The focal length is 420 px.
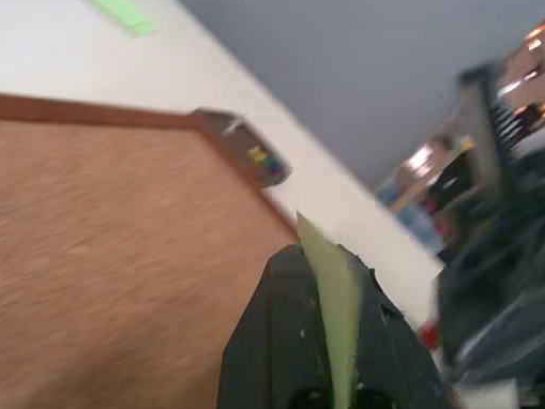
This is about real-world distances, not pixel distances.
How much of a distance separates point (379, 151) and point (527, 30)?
12.27 inches

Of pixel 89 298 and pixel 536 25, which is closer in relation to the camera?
pixel 89 298

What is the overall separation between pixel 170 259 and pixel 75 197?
0.170 ft

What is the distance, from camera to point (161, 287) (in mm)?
184

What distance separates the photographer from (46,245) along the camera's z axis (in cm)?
16.1

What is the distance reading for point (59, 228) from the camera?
0.563 ft

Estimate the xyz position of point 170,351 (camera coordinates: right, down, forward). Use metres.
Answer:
(-0.039, 0.057, 0.161)

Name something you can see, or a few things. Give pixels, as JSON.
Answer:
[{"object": "green note", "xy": [333, 315]}]

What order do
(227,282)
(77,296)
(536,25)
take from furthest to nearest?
(536,25) > (227,282) > (77,296)

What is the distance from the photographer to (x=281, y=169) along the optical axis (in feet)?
1.336

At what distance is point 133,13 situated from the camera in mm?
525

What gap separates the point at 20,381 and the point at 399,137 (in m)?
0.774

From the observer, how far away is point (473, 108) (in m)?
0.140

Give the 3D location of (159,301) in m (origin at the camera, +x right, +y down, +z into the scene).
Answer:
(-0.048, 0.041, 0.177)

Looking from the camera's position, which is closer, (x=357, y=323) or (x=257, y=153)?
(x=357, y=323)

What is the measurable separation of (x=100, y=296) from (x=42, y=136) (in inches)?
3.85

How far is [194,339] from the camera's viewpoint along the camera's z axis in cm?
17.3

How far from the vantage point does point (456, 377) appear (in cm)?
8.6
